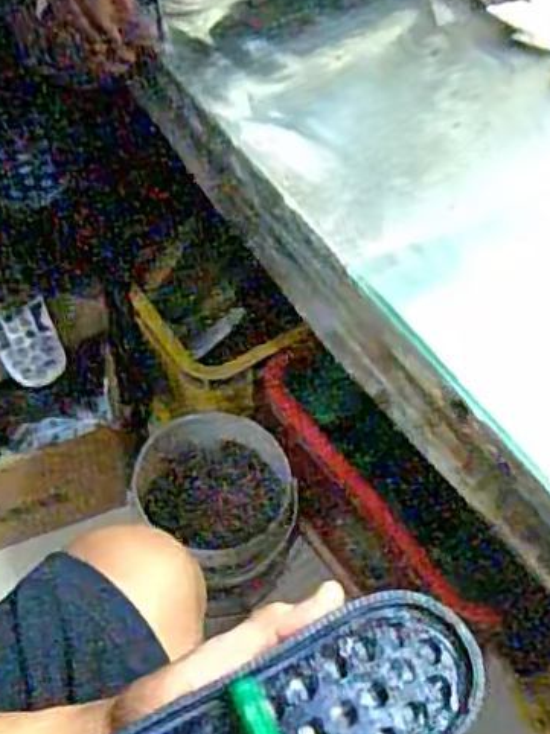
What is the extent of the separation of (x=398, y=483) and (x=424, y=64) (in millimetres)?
449

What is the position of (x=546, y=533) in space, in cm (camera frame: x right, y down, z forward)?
(14.5, 9.1, 47.6)

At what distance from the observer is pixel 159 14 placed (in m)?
0.669

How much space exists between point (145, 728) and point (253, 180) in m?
0.381

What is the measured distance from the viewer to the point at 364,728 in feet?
1.282

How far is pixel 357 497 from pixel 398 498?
4.5cm

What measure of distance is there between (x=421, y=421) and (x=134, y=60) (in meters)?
0.341

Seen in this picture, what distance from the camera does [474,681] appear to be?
40.0 cm

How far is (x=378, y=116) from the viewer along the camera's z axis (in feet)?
2.116

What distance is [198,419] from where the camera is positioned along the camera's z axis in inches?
39.61

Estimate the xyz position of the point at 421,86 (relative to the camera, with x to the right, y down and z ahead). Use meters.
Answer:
(0.100, -0.193, 0.651)

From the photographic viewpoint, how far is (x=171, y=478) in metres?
1.007

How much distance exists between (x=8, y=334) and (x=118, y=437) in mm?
173

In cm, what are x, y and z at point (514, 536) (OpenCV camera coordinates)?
(13.7, 9.9, 50.9)

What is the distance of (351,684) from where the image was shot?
0.400 m

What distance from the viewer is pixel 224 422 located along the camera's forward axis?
39.49 inches

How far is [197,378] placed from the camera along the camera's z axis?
1.004 m
